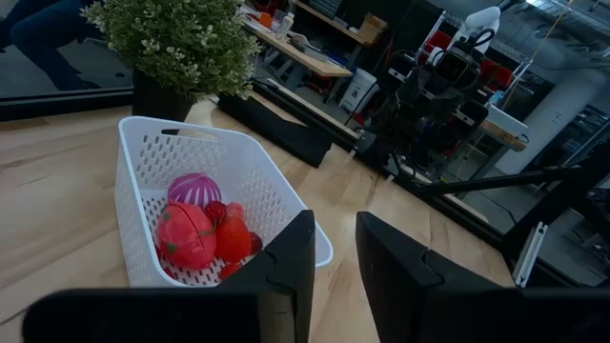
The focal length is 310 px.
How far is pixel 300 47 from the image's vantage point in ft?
7.127

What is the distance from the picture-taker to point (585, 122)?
12.783 feet

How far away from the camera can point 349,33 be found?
420.2 centimetres

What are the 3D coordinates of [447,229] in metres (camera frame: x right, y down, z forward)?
(0.306, 0.118, 0.670)

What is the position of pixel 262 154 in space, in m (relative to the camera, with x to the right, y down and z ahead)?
(-0.051, -0.023, 0.351)

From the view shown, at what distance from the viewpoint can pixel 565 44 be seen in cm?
385.4

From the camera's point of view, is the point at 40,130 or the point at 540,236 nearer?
the point at 40,130

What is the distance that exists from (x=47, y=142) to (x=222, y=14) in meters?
0.234

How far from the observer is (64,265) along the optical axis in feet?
0.771

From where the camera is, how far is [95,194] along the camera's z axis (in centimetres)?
30.0

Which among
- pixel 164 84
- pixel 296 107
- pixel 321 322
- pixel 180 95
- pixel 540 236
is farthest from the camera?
pixel 296 107

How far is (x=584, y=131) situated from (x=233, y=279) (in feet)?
17.344

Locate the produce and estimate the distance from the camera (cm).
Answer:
[195, 233], 26.1 cm

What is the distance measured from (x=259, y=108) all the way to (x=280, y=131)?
0.082 m

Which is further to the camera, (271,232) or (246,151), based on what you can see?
(246,151)

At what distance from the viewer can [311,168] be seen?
58.5cm

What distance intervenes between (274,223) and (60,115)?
0.958ft

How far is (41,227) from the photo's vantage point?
0.250 metres
